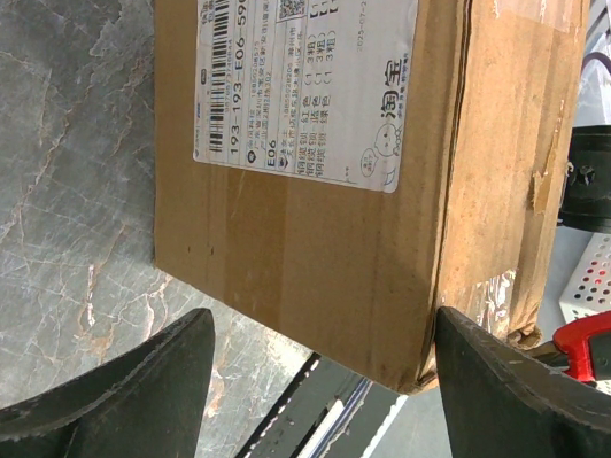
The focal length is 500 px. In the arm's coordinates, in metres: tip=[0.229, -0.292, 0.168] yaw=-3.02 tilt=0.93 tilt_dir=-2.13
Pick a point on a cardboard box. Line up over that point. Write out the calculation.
Cardboard box: at (334, 245)
Going straight down, the gripper lands at: (129, 242)
Offset right in the picture ≈ 0.011 m
Offset up in the picture ≈ 0.019 m
Picture right, in the arm's axes = (cos(yaw), sin(yaw)) = (cos(-3.02), sin(-3.02)) = (-0.993, -0.121)
Picture up, in the arm's axes = (-sin(yaw), cos(yaw)) = (0.121, -0.993)
Move = offset right · picture right + offset up · picture up = 0.011 · (-0.993, -0.121) + 0.019 · (0.121, -0.993) = (-0.009, -0.020) m
Target = tip + move = (0.229, -0.292) + (-0.009, -0.020) = (0.220, -0.312) m
Length of the move = √((-0.009)² + (-0.020)²) = 0.022 m
Lined up before moving (within 0.02 m)? 0.022 ≥ 0.02, so no
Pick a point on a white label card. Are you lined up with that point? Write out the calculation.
White label card: at (303, 36)
Going straight down, the gripper lands at: (129, 242)
Offset right in the picture ≈ 0.014 m
Offset up in the picture ≈ 0.085 m
Picture right, in the arm's axes = (cos(yaw), sin(yaw)) = (cos(-3.02), sin(-3.02)) = (-0.993, -0.121)
Picture up, in the arm's axes = (-sin(yaw), cos(yaw)) = (0.121, -0.993)
Move = offset right · picture right + offset up · picture up = 0.014 · (-0.993, -0.121) + 0.085 · (0.121, -0.993) = (-0.004, -0.086) m
Target = tip + move = (0.229, -0.292) + (-0.004, -0.086) = (0.225, -0.378) m
Length of the move = √((-0.004)² + (-0.086)²) = 0.086 m
Lined up (within 0.02 m)? 0.086 ≥ 0.02, so no
